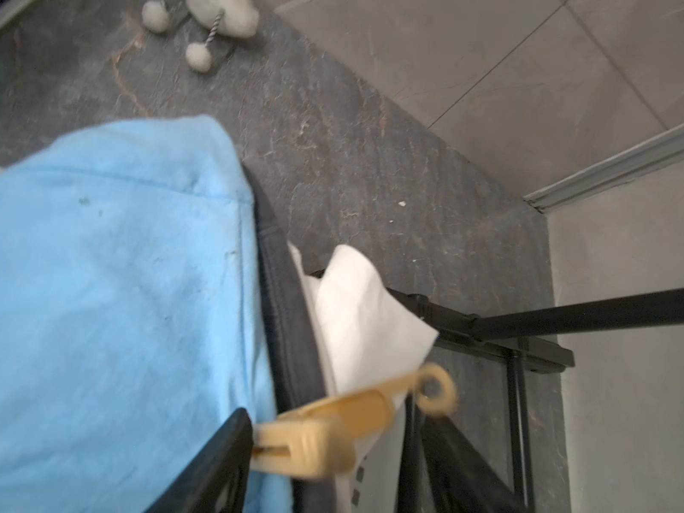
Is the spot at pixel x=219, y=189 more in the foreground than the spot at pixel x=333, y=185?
Yep.
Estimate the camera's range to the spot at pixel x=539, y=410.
About 386 millimeters.
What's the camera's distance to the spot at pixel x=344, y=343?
The depth is 146 millimeters.
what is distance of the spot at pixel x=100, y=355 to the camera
The depth is 96 millimeters.
